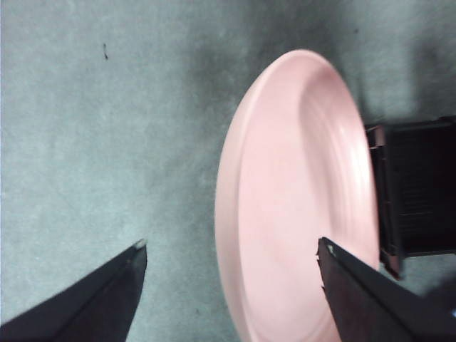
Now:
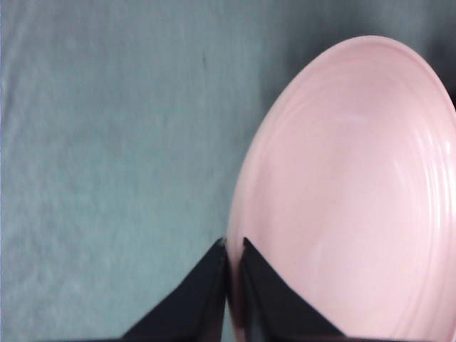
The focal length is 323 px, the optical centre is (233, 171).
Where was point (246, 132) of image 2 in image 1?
[166, 164]
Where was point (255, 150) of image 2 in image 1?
moved
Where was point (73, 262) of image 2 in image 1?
out of view
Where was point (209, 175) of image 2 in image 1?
[117, 223]
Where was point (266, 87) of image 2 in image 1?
[194, 100]
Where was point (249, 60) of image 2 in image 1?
[169, 58]
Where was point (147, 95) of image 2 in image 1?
[24, 105]
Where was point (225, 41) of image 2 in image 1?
[134, 26]
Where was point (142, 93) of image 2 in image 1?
[16, 102]
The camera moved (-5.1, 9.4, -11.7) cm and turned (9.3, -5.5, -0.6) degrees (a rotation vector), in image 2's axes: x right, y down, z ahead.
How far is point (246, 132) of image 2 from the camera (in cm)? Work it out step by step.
Same point in image 1: (166, 164)
Lens distortion: small
Without the rotation = (166, 164) rotated by (-9.3, 5.5, 0.6) degrees = (197, 216)
Shift in y = 216 - 132 = 84 px
Pixels from centre = 216 - 171 = 45 px
Depth = (focal length × move down - pixels from centre × move ahead) / shift = (323 × 9.4 - 45 × (-11.7)) / 84 = (3036.2 - (-526.5)) / 84 = 3562.7 / 84 = 42.4 cm
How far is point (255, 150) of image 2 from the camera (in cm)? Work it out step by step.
Same point in image 1: it moved, so can't triangulate
Depth ≈ 13.7 cm
